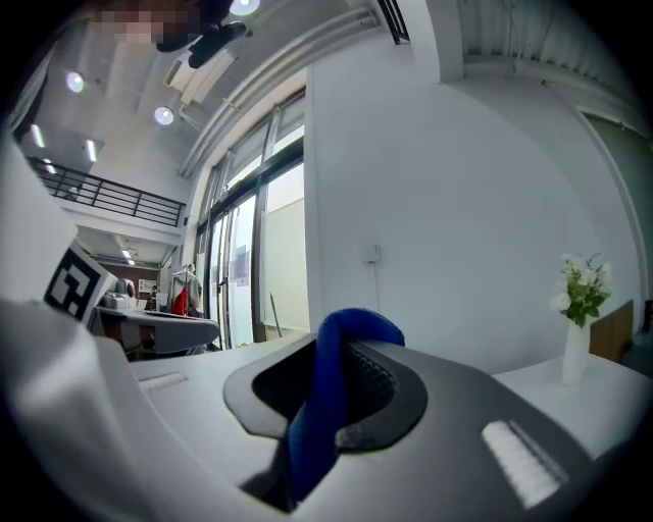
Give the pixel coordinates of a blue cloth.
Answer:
(324, 409)

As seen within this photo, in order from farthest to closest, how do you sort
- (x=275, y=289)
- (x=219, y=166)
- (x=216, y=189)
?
(x=219, y=166), (x=216, y=189), (x=275, y=289)

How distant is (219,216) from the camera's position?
89.83 inches

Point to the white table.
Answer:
(612, 382)

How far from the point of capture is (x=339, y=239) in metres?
0.779

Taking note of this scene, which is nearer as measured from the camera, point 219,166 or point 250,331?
point 250,331

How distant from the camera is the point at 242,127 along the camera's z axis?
2.354 metres

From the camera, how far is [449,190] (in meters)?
0.533

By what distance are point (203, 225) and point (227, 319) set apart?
2.197 meters

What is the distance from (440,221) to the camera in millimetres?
548

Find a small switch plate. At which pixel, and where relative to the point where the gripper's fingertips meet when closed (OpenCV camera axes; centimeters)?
(374, 252), offset (21.1, -8.2, 56.9)

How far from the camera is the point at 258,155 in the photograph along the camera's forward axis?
2154 millimetres

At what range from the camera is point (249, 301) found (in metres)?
1.559

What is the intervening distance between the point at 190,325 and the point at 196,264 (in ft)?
12.559

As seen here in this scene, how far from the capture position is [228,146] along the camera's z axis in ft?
8.977

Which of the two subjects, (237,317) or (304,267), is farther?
(237,317)

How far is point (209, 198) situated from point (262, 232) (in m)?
2.688

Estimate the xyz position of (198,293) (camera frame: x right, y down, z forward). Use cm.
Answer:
(-231.6, 60.8, 223.5)

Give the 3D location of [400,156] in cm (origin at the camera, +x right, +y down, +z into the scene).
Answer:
(35.5, -51.3, 65.4)

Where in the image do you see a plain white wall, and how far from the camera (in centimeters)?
(459, 205), 50.9 centimeters

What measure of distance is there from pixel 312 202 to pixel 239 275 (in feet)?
4.594
